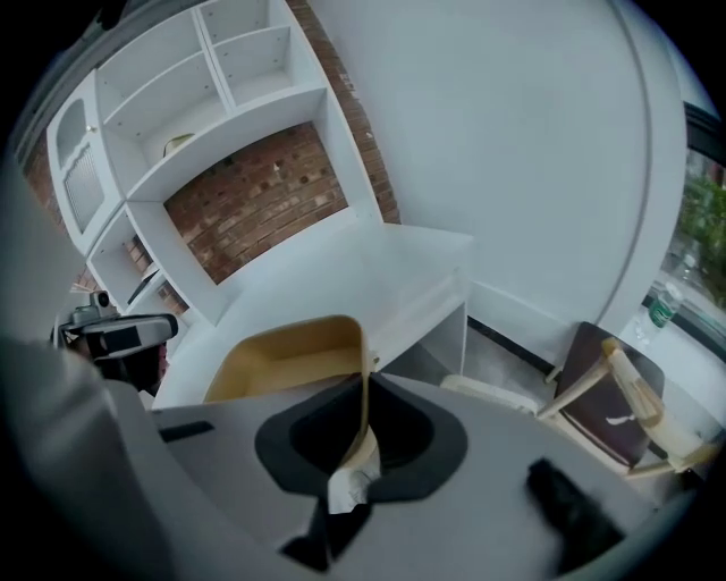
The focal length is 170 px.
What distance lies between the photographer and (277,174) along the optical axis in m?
0.634

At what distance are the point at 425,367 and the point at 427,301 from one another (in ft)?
2.370

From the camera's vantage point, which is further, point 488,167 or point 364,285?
point 488,167

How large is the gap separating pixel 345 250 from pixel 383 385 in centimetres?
48.5

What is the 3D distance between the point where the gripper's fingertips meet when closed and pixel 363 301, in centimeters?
19.9

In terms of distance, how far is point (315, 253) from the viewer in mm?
621

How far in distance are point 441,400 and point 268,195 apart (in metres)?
0.886

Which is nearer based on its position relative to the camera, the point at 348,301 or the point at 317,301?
the point at 348,301

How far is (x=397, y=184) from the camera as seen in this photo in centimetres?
86.3

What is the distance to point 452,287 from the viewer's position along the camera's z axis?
0.353 m

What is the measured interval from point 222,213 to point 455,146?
975 millimetres

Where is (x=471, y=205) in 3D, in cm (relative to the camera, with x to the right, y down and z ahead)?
(41.7, -32.7, 57.5)

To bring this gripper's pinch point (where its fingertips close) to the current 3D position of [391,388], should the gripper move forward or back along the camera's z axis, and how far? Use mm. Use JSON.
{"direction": "back", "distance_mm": 21}

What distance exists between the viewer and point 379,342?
30.7 centimetres

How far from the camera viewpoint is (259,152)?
55.6 centimetres

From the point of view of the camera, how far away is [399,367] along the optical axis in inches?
37.19

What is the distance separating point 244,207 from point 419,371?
1198mm

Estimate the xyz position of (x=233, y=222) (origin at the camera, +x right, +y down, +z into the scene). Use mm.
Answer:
(-588, -292, 620)

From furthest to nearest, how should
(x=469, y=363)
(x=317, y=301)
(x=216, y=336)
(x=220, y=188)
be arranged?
(x=469, y=363) > (x=220, y=188) > (x=216, y=336) > (x=317, y=301)

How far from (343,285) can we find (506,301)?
72.7cm

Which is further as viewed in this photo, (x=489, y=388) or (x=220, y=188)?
(x=220, y=188)

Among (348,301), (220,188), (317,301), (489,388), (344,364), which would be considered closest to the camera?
(344,364)

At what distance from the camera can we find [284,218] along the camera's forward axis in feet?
2.378

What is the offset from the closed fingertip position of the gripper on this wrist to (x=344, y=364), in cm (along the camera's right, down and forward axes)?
(-1.3, 1.7, 4.2)

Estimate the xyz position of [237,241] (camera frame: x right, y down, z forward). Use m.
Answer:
(-0.581, -0.216, 0.656)

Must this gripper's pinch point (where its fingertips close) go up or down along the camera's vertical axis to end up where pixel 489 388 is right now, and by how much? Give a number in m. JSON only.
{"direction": "down", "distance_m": 0.098}

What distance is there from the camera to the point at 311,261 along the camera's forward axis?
0.573m
